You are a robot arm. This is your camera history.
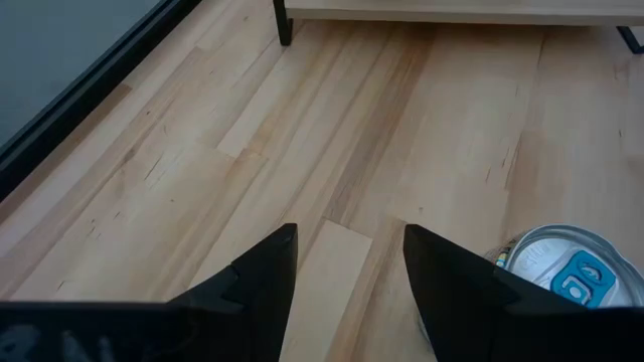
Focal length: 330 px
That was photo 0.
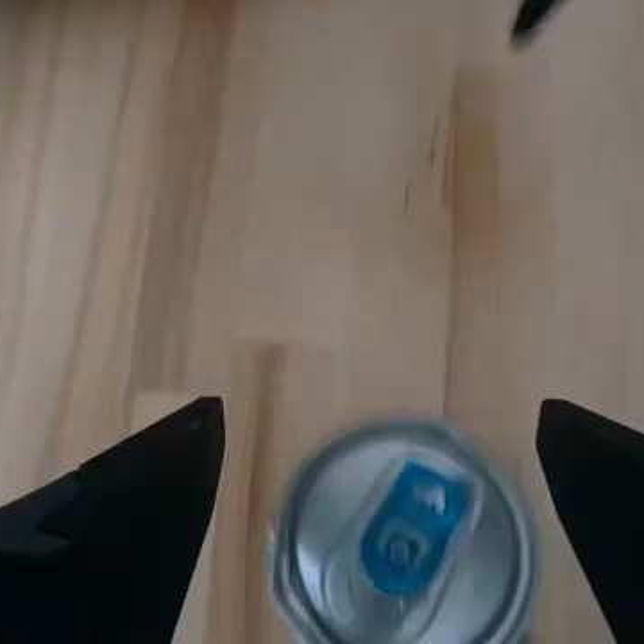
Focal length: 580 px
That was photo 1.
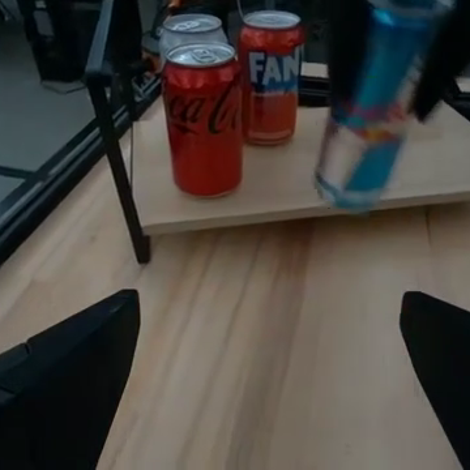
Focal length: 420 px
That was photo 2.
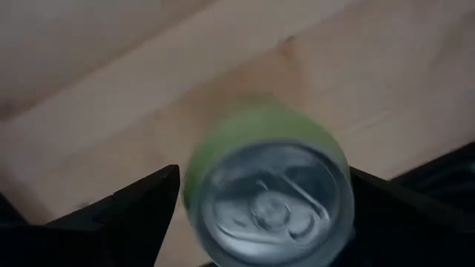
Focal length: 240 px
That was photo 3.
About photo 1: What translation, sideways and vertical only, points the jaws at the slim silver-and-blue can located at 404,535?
Right: 0.3 centimeters; down: 1.9 centimeters
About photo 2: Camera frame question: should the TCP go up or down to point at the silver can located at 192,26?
Up
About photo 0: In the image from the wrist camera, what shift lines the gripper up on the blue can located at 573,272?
Right: 7.9 centimeters; down: 1.3 centimeters
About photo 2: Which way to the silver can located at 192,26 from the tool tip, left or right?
Left
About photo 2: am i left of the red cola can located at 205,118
No
